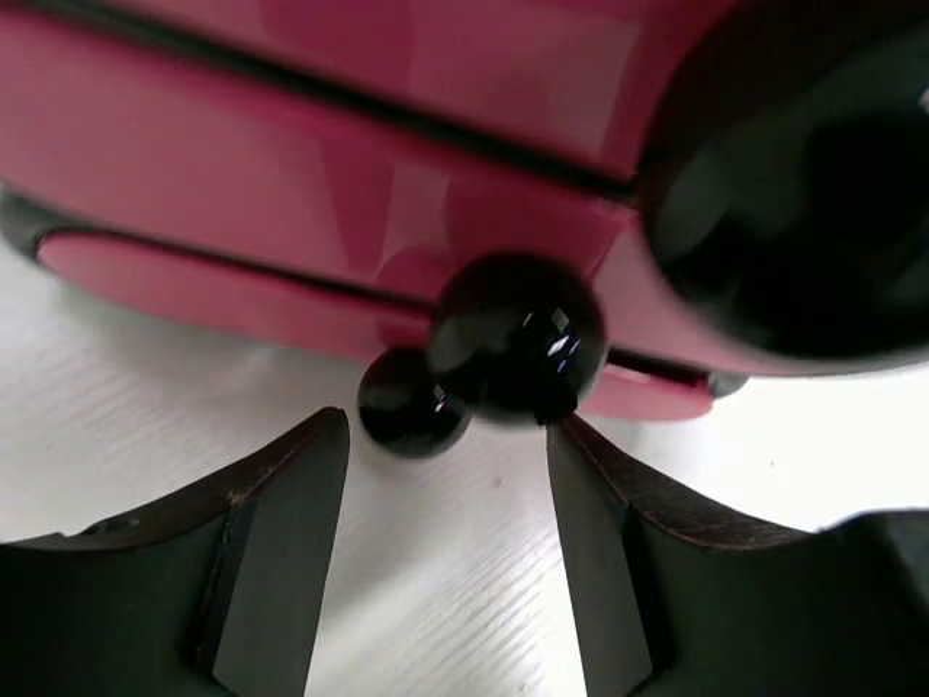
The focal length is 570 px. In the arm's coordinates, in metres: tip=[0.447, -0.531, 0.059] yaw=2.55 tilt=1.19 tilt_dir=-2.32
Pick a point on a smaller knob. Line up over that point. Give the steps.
Smaller knob: pixel (412, 404)
Going straight down, the gripper lands at: (446, 418)
Offset right in the image ~ -0.013 m
Offset up in the image ~ 0.001 m
Image right, in the arm's axes = (cos(yaw), sin(yaw)) = (cos(2.55), sin(2.55)) = (-0.830, 0.558)
Image up, in the arm's axes = (-sin(yaw), cos(yaw)) = (-0.558, -0.830)
Move = offset right * image right + offset up * image up = -0.013 * (-0.830, 0.558) + 0.001 * (-0.558, -0.830) = (0.010, -0.008) m
Goal = tip + move = (0.447, -0.531) + (0.010, -0.008) = (0.457, -0.539) m
Distance to move = sqrt(0.010**2 + (-0.008)**2) = 0.013 m
Lined up before the move (within 0.02 m)? 0.013 < 0.02, so yes
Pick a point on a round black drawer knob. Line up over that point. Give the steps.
Round black drawer knob: pixel (516, 341)
Going straight down, the gripper lands at: (446, 418)
Offset right in the image ~ -0.011 m (measured in the arm's xy plane; from this camera angle, the point appears right of the landing spot)
Offset up in the image ~ 0.001 m
Image right, in the arm's axes = (cos(yaw), sin(yaw)) = (cos(2.55), sin(2.55)) = (-0.830, 0.558)
Image up, in the arm's axes = (-sin(yaw), cos(yaw)) = (-0.558, -0.830)
Move = offset right * image right + offset up * image up = -0.011 * (-0.830, 0.558) + 0.001 * (-0.558, -0.830) = (0.009, -0.007) m
Goal = tip + move = (0.447, -0.531) + (0.009, -0.007) = (0.456, -0.538) m
Distance to move = sqrt(0.009**2 + (-0.007)**2) = 0.011 m
Lined up before the move (within 0.02 m)? 0.011 < 0.02, so yes
